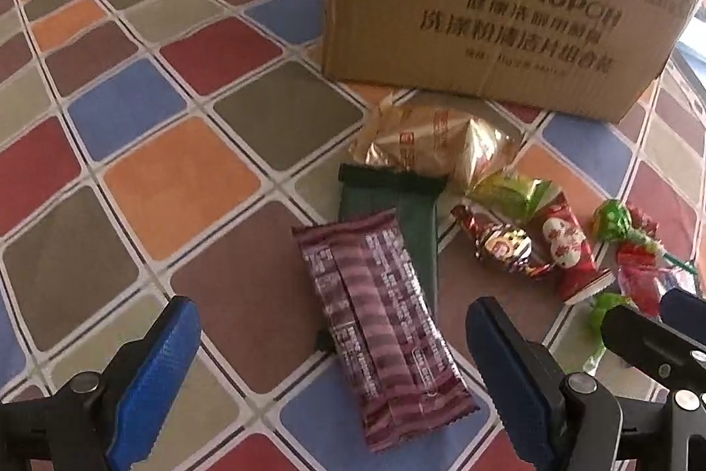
How far off is the open cardboard box @ (503, 10) from the gold pack @ (430, 142), in m? Around 0.089 m
Order the gold pack @ (430, 142) and the maroon striped pack @ (384, 326) by distance to the camera: which is closest? The maroon striped pack
How wide does the hand have to open to take the maroon striped pack @ (384, 326), in m? Around 0.040 m
Need depth of the dark green pack @ (404, 208) from the camera. (in m) Around 0.189 m
What distance separates the open cardboard box from the camera, in m? Around 0.190 m
